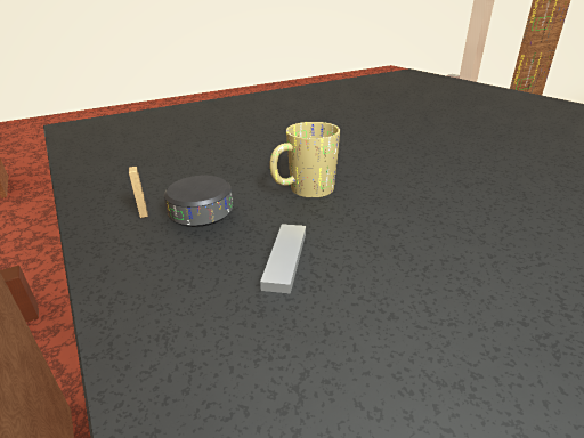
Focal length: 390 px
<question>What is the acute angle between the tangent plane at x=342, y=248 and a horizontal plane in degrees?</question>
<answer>0°</answer>
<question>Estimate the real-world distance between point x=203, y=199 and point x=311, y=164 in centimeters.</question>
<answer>14.9 cm</answer>
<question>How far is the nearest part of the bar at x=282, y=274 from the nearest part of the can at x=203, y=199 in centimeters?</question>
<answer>7.9 cm</answer>
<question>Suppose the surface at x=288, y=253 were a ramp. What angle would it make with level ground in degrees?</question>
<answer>0°</answer>
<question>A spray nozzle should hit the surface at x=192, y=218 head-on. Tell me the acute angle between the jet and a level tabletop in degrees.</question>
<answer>0°</answer>
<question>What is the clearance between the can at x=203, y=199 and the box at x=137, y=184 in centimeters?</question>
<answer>2.6 cm</answer>
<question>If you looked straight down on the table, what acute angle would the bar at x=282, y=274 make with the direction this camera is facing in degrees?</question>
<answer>11°</answer>
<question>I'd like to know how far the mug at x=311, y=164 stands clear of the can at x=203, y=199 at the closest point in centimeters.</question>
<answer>5.6 cm</answer>
